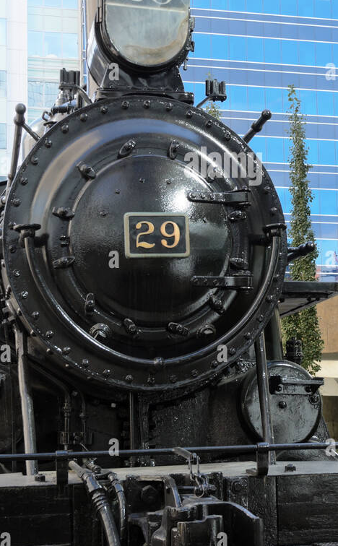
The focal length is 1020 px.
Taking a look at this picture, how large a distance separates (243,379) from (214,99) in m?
1.74

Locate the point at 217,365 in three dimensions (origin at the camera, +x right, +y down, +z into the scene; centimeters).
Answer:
(27, 50, 561)

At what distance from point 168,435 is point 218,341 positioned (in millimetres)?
587

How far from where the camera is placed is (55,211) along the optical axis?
541 cm

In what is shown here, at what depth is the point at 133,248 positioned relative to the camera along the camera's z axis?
17.6 feet

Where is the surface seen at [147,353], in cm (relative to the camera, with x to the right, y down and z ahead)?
(-11, 43, 554)

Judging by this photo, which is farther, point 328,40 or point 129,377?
point 328,40

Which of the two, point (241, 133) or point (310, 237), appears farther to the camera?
point (241, 133)

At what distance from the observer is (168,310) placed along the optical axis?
551cm

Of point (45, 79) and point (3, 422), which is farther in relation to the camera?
point (45, 79)

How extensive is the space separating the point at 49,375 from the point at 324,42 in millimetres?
50434

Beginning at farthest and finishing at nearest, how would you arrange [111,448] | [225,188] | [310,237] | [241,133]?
[241,133]
[310,237]
[225,188]
[111,448]

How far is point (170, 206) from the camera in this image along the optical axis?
552 cm

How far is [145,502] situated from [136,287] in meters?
1.20

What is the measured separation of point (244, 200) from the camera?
5706 mm

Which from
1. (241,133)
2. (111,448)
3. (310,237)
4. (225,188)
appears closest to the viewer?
(111,448)

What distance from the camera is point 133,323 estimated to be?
214 inches

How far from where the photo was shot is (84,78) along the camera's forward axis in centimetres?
2709

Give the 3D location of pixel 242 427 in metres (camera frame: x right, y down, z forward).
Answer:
(0.42, 0.88, 5.87)

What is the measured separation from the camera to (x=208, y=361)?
18.4 ft

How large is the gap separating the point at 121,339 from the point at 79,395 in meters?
0.40

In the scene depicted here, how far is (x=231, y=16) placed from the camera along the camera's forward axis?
50122 mm

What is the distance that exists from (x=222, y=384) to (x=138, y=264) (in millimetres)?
926
